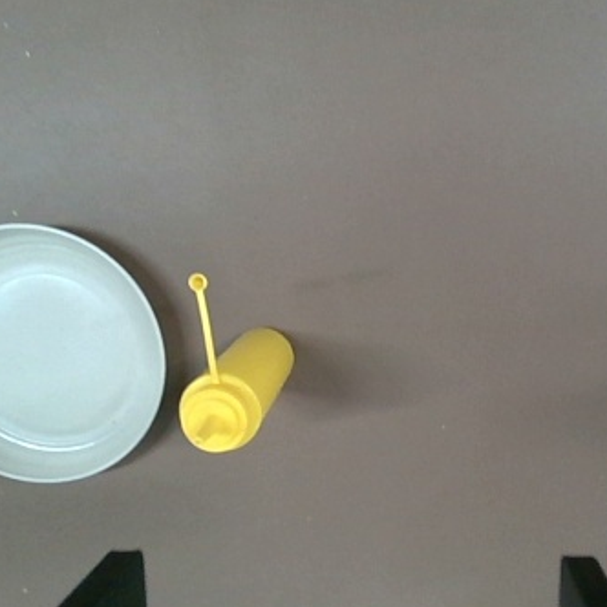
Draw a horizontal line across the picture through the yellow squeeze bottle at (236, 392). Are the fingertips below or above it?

Below.

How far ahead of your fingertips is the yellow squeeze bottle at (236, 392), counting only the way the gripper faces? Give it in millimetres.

247 millimetres forward.

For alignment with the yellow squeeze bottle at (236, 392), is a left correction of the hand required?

yes

